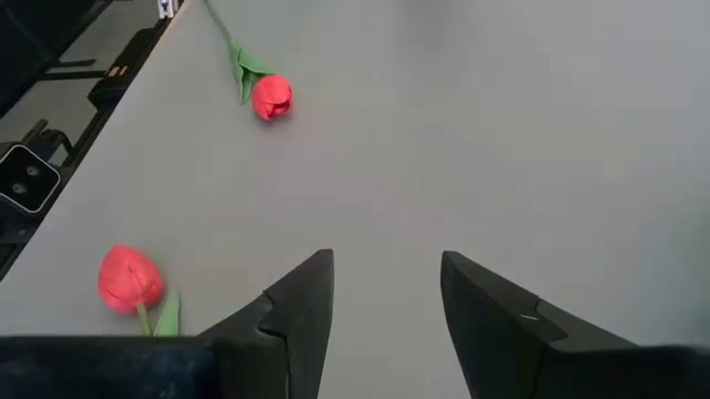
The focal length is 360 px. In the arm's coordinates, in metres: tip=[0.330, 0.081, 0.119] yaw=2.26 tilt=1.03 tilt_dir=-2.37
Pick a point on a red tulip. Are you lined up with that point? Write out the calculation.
Red tulip: at (272, 93)
Going straight down, the gripper lands at: (405, 364)
Offset right in the image ≈ -0.100 m
Offset up in the image ≈ 0.223 m
Image right, in the arm's axes = (cos(yaw), sin(yaw)) = (cos(2.26), sin(2.26)) = (-0.636, 0.772)
Image up, in the arm's axes = (-sin(yaw), cos(yaw)) = (-0.772, -0.636)
Move = offset right · image right + offset up · image up = -0.100 · (-0.636, 0.772) + 0.223 · (-0.772, -0.636) = (-0.109, -0.219) m
Goal = tip + move = (0.330, 0.081) + (-0.109, -0.219) = (0.221, -0.138) m
Length of the move = √((-0.109)² + (-0.219)²) = 0.245 m
Lined up (within 0.02 m)? 0.245 ≥ 0.02, so no
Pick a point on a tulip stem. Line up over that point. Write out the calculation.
Tulip stem: at (141, 306)
Going straight down, the gripper lands at: (405, 364)
Offset right in the image ≈ -0.160 m
Offset up in the image ≈ 0.032 m
Image right, in the arm's axes = (cos(yaw), sin(yaw)) = (cos(2.26), sin(2.26)) = (-0.636, 0.772)
Image up, in the arm's axes = (-sin(yaw), cos(yaw)) = (-0.772, -0.636)
Move = offset right · image right + offset up · image up = -0.160 · (-0.636, 0.772) + 0.032 · (-0.772, -0.636) = (0.077, -0.144) m
Goal = tip + move = (0.330, 0.081) + (0.077, -0.144) = (0.407, -0.063) m
Length of the move = √(0.077² + (-0.144)²) = 0.163 m
Lined up to begin with (within 0.02 m)? 0.163 ≥ 0.02, so no
